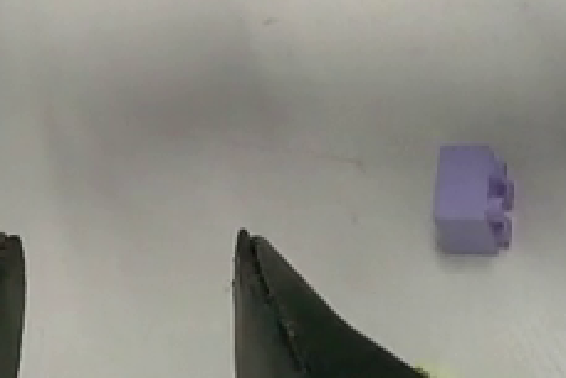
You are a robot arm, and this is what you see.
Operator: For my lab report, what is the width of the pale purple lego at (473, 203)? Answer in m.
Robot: 0.030 m
